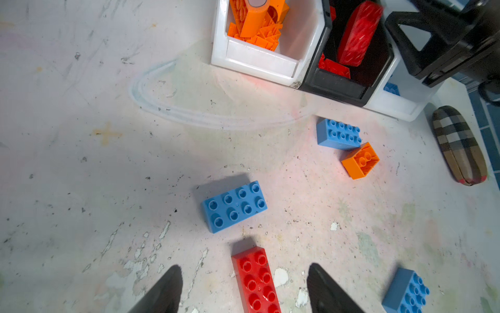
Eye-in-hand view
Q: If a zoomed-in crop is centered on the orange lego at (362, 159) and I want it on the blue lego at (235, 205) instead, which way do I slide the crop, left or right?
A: left
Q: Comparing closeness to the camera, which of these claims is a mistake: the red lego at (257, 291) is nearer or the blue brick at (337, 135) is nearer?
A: the blue brick is nearer
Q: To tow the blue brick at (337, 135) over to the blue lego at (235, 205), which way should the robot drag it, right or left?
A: left
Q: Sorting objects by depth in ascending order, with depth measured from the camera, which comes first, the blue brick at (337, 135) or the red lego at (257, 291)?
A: the red lego
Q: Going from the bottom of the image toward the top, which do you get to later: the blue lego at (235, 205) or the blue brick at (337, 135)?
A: the blue brick
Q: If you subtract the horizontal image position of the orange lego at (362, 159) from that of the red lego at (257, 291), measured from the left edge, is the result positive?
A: no
